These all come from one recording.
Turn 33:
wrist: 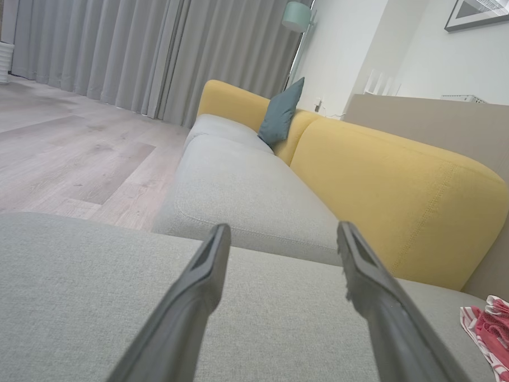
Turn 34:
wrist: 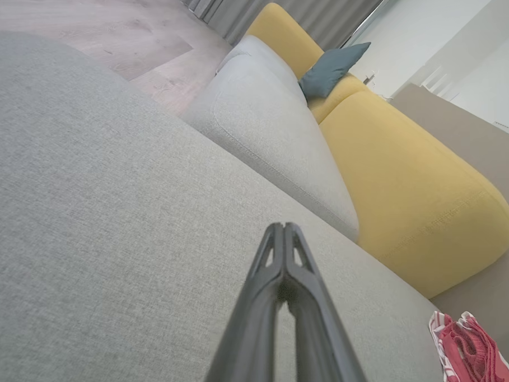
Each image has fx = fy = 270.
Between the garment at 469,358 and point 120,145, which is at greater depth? The garment at 469,358 is further away.
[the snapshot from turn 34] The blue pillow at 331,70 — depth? The depth is 5.8 feet.
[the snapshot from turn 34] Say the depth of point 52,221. It's about 0.6 feet away.
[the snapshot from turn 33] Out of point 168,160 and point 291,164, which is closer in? Closer: point 291,164
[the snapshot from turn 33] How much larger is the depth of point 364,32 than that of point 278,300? Roughly 5.1 feet.
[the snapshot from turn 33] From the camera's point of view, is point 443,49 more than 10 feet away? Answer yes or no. no
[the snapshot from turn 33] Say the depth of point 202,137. Around 4.9 feet.
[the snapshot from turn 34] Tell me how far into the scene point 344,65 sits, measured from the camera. About 5.8 feet.
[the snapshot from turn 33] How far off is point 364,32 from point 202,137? Close to 4.7 feet.
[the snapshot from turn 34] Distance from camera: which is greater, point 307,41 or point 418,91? point 307,41
